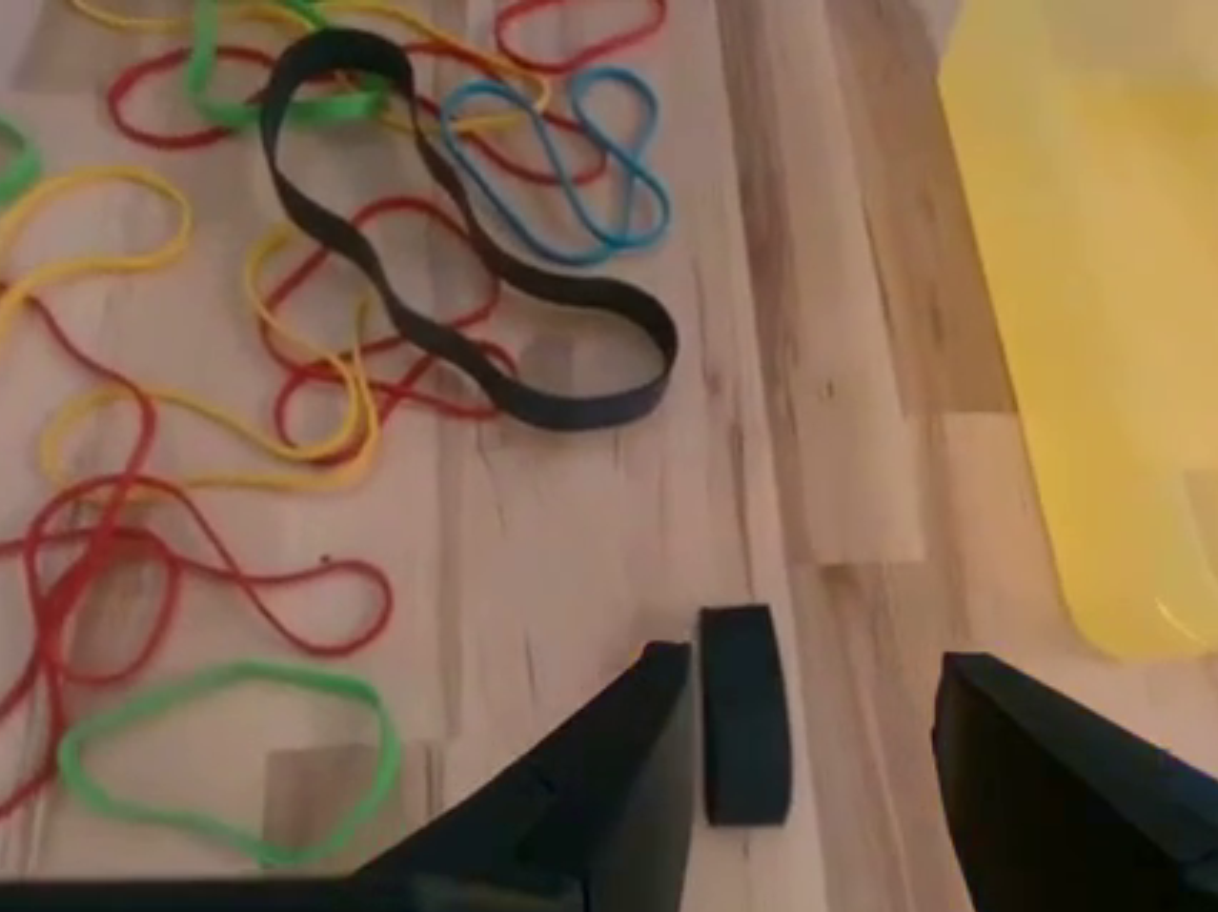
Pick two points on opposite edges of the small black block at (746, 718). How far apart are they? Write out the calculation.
Physical size ≈ 5.4 cm
Opposite edges: (741, 608), (751, 827)
Size in the image = sqrt((751 - 741)^2 + (827 - 608)^2) = 219 px
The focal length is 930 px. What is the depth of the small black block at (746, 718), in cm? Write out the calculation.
Distance from the camera = focal length * physical size / size in the image = 930 * 5.4 / 219 = 22.9 cm
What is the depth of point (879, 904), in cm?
23.0
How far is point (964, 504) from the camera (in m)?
0.282
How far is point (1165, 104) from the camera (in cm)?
37.5
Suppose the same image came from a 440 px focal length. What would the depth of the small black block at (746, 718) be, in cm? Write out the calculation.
Distance from the camera = focal length * physical size / size in the image = 440 * 5.4 / 219 = 10.8 cm
